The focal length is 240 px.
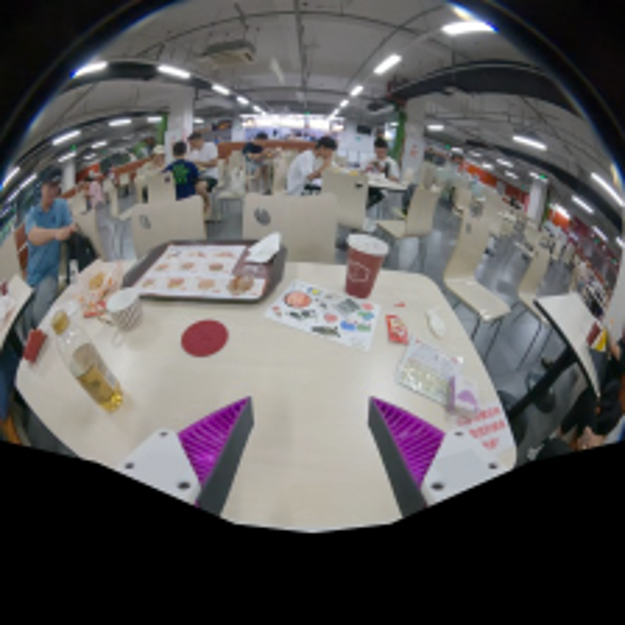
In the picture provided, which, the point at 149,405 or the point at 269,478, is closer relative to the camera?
the point at 269,478

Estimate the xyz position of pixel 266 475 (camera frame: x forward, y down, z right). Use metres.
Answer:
(0.247, 0.204, -0.059)

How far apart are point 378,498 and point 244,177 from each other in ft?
9.465

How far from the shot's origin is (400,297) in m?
0.579

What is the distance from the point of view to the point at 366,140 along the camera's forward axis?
5974mm

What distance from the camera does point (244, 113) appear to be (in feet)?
16.971

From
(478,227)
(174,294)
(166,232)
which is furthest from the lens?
(478,227)

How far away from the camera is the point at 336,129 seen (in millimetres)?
5773

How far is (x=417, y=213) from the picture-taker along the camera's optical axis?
1694 millimetres

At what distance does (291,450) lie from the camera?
0.915 ft

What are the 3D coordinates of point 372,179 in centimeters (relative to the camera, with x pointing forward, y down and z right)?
(195.3, -119.8, 53.3)

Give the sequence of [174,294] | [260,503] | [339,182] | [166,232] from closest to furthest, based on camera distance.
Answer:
[260,503], [174,294], [166,232], [339,182]

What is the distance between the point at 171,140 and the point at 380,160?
570.0 cm

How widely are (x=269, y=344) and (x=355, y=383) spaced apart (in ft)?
0.534

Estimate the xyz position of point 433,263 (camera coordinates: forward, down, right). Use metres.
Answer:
(2.615, -0.565, 1.423)

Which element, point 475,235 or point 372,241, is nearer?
point 372,241

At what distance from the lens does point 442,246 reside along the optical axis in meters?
3.154

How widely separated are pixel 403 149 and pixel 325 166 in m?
4.764

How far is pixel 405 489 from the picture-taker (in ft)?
0.228

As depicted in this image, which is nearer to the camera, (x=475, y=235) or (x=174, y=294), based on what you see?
(x=174, y=294)

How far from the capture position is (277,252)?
0.621m

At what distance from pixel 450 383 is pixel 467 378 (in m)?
0.034

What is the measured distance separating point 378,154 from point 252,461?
3111mm
